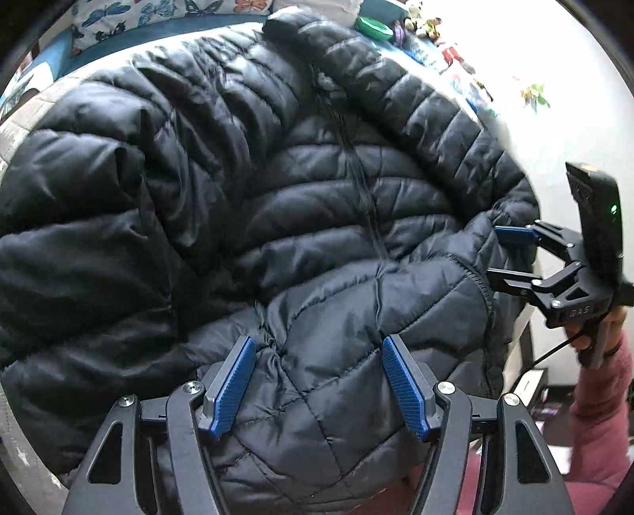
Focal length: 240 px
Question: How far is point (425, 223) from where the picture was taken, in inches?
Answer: The depth is 9.1 in.

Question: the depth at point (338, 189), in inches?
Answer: Estimated at 7.8 in.

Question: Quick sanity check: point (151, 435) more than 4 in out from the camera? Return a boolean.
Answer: false

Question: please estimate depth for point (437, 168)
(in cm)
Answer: 22.7 cm or so.

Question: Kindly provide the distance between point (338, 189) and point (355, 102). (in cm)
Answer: 13.8 cm or so.

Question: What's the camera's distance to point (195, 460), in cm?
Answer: Estimated at 3.9 cm.

